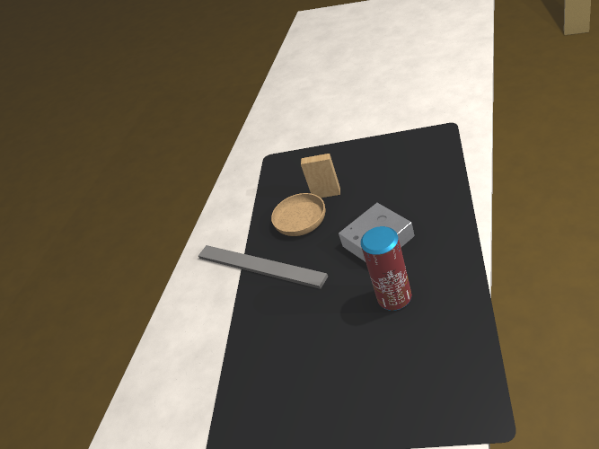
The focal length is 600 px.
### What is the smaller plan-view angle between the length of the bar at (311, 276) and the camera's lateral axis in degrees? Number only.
29

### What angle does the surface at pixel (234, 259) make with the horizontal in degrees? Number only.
1

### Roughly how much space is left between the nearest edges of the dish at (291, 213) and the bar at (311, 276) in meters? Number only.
0.06

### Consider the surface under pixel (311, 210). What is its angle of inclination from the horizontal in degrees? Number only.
0

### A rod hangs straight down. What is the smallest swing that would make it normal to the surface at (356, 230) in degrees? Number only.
0

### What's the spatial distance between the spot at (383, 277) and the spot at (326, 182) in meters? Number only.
0.31

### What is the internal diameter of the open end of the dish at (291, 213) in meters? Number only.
0.10

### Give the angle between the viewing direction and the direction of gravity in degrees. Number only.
49

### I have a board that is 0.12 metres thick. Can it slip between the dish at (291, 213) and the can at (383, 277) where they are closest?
Yes.

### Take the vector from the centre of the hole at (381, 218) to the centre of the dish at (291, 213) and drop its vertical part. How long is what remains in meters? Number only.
0.17

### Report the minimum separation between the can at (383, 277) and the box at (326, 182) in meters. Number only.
0.25

